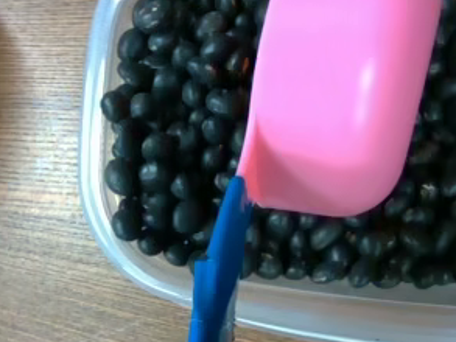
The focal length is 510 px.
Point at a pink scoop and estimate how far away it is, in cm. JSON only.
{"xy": [354, 13], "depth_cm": 11.5}
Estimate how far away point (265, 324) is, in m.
0.141
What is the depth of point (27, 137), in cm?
24.9
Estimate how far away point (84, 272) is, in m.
0.238
